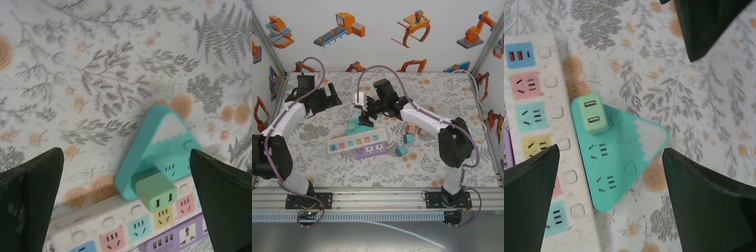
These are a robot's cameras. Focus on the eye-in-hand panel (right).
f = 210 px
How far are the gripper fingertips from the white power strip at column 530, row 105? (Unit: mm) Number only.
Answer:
157
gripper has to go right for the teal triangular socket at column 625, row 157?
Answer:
Yes.
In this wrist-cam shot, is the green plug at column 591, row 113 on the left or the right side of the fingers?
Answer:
left
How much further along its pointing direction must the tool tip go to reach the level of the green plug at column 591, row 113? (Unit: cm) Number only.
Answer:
7.2
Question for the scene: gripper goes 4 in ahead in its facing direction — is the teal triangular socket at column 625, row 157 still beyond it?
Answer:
No.
